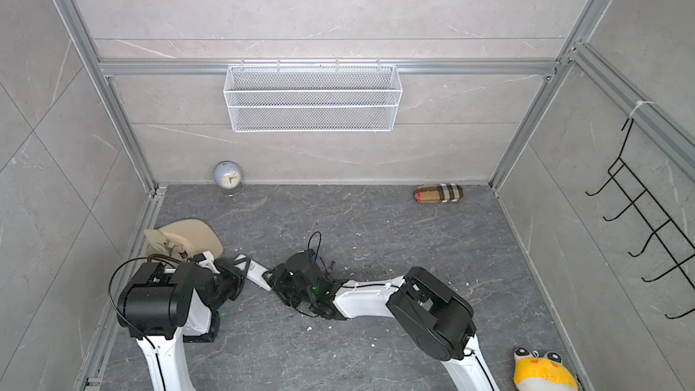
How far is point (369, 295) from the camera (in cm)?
65.0
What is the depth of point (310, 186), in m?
1.223
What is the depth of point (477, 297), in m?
0.969
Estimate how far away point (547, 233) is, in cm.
101.9
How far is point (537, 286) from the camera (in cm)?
104.6
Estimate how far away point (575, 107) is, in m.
0.922
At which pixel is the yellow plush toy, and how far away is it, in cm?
(545, 386), 76.6 cm
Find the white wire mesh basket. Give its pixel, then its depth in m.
(252, 104), 0.953 m
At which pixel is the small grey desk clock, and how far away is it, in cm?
(227, 175), 116.1 cm
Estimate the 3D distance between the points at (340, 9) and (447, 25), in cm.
26.5
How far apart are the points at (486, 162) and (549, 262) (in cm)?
37.2
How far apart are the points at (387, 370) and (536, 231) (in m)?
0.641
